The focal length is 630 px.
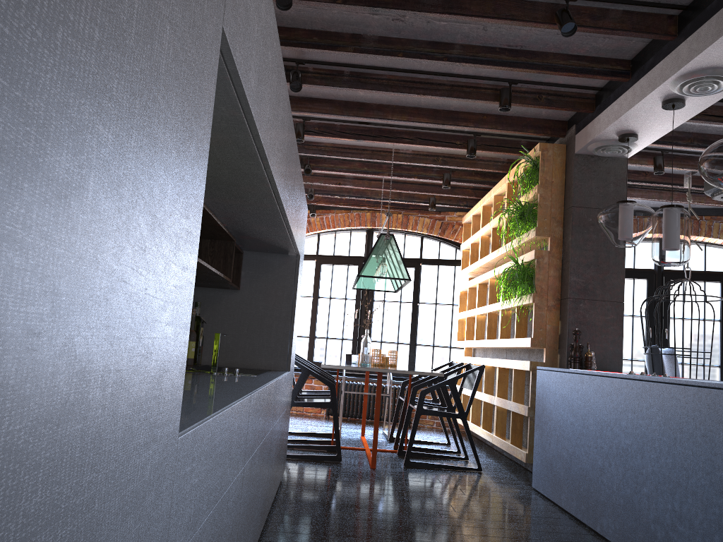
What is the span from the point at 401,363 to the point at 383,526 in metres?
42.0

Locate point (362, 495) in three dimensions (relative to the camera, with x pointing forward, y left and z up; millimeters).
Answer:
(3759, -6, -1321)

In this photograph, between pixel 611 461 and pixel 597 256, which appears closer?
pixel 611 461

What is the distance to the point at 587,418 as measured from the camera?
3502 mm

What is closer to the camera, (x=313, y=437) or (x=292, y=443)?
(x=292, y=443)

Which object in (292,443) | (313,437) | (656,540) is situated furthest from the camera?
(313,437)

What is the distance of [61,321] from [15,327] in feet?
0.26

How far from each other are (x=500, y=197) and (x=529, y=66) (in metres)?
2.45

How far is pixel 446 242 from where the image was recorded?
778cm

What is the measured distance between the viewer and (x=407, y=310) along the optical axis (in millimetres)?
45147

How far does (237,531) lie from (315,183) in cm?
519

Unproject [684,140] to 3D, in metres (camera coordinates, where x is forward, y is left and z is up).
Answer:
(4.84, -2.50, 1.04)

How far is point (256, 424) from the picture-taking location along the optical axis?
2.19m

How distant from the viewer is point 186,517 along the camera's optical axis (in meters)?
1.14

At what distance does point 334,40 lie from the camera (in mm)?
3715

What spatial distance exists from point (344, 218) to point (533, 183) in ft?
11.6

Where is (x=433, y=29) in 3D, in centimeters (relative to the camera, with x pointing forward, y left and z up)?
(362, -42, 142)

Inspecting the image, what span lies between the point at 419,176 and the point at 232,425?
4.97 m

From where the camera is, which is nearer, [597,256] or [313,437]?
[597,256]

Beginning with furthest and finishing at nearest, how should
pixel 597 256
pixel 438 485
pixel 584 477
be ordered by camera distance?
pixel 597 256 → pixel 438 485 → pixel 584 477

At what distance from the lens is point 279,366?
3.83 meters

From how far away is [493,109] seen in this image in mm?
4711

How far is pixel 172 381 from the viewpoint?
960mm
